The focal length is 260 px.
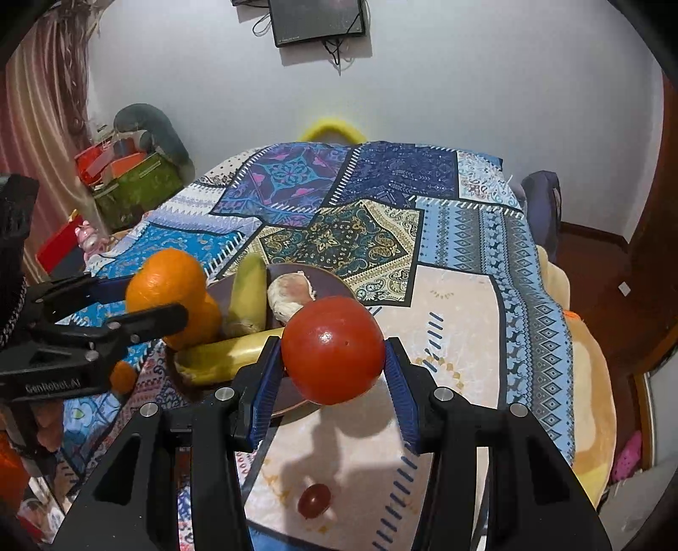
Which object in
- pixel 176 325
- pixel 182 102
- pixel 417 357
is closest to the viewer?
pixel 176 325

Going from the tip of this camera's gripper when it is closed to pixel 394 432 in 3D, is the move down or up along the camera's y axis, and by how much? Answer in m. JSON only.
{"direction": "down", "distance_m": 0.074}

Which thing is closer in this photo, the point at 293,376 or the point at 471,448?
the point at 471,448

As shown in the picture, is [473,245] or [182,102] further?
[182,102]

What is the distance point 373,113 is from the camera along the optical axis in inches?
39.67

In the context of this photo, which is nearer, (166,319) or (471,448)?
(471,448)

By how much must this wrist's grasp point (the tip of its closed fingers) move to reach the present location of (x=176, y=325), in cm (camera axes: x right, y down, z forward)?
(-8.9, -1.1, 0.0)

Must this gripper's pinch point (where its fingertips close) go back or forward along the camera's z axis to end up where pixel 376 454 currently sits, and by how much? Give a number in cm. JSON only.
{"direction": "forward", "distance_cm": 2.6}

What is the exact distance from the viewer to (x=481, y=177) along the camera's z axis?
36.1 centimetres

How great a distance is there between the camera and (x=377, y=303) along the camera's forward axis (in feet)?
0.832

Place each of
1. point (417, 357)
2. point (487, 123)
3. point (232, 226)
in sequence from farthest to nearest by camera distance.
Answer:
1. point (487, 123)
2. point (232, 226)
3. point (417, 357)

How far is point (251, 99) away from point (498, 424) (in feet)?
4.703

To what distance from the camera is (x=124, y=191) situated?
1.017 meters

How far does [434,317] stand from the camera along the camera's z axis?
0.740ft

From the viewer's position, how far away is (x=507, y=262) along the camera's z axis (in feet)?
0.928

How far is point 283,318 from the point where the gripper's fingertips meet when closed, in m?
0.112

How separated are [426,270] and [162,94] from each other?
170.8 cm

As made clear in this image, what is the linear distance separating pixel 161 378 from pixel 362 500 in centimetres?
21.7

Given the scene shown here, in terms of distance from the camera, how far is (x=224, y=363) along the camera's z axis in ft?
0.595

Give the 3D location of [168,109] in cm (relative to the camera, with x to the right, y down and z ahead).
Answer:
(-96.8, -101.6, 107.8)

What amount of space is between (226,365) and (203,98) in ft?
4.871

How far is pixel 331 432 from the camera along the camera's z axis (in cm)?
17.1

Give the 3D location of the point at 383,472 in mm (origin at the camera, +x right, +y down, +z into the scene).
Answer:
(37, 134, 146)

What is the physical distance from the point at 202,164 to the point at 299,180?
1.251 meters

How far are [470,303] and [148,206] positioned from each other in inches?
61.85

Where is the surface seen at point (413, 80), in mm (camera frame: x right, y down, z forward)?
(357, -869, 848)

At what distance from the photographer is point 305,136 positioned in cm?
113.0
